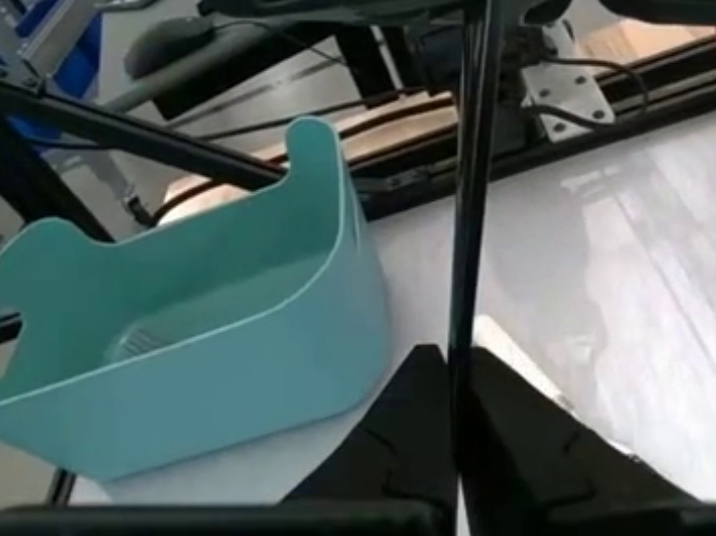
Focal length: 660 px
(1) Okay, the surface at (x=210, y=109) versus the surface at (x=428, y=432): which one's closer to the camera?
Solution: surface at (x=428, y=432)
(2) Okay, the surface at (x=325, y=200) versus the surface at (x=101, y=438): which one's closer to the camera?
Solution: surface at (x=101, y=438)
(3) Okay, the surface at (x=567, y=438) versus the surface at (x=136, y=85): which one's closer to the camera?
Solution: surface at (x=567, y=438)
